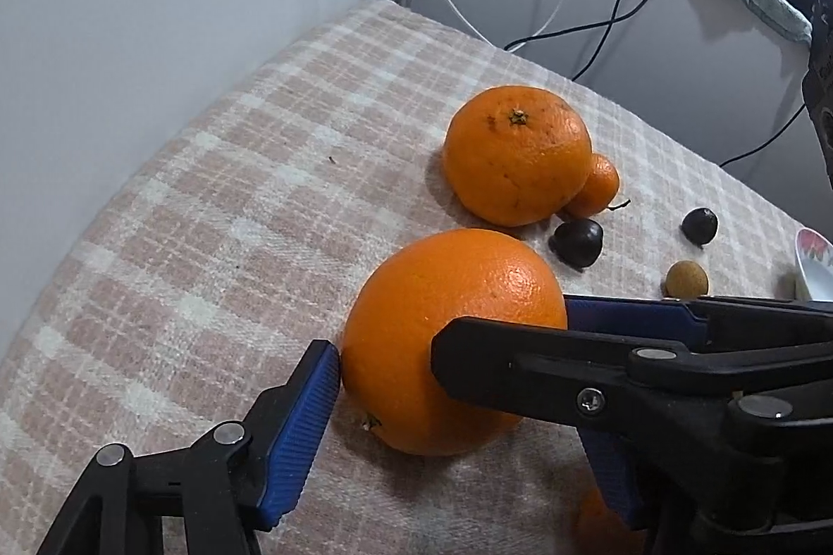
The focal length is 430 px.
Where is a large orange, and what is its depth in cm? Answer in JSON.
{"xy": [516, 146], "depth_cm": 18.3}
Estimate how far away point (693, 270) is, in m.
0.215
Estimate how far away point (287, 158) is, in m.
0.192
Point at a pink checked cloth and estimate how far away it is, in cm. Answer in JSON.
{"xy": [238, 251], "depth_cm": 15.3}
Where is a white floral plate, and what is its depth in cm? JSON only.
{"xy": [821, 267], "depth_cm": 30.0}
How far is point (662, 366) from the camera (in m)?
0.062
